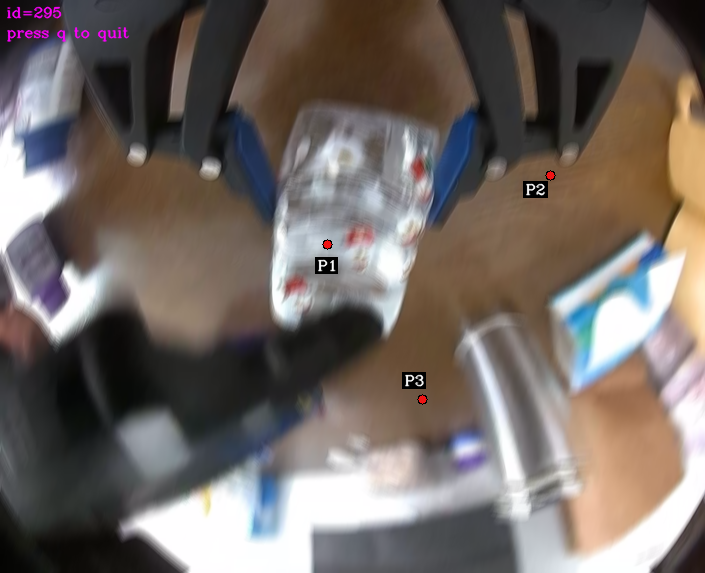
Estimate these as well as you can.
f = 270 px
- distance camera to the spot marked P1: 99 millimeters
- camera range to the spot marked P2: 124 millimeters
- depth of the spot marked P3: 265 millimeters
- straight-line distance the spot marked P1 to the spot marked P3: 226 millimeters
